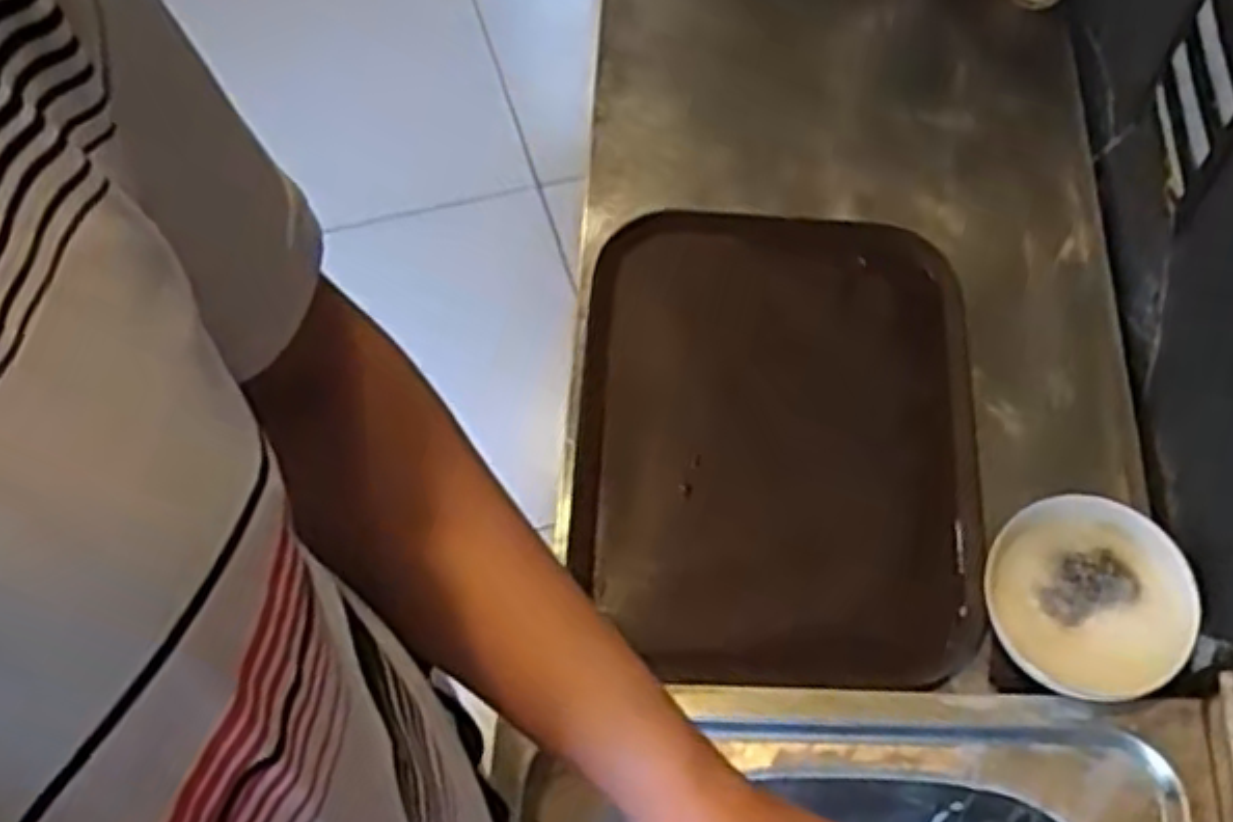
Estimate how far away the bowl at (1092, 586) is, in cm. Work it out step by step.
Edge pixels: (984, 599), (1201, 599)
Actual size ≈ 15.7 cm
Apparent size = 1201 - 984 = 217 px
Focal length ≈ 1160 px
Distance = focal length × actual size / apparent size = 1160 × 15.7 / 217 = 83.9 cm
